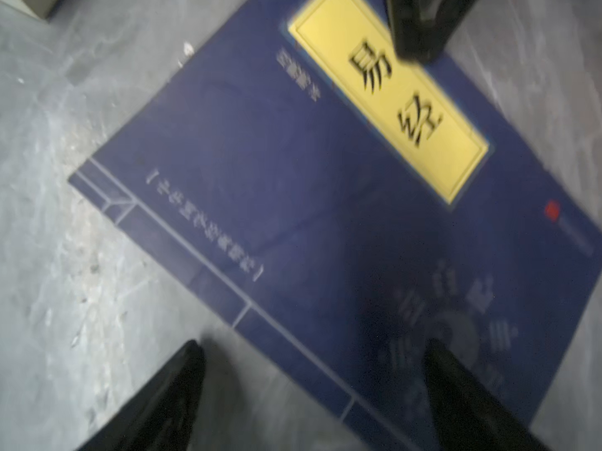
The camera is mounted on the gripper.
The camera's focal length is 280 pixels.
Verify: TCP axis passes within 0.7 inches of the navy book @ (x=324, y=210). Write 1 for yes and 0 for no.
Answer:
0
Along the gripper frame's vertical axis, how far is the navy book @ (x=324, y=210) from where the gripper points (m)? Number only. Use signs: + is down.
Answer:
-0.032
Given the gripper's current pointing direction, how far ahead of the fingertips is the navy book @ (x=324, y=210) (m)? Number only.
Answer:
0.033
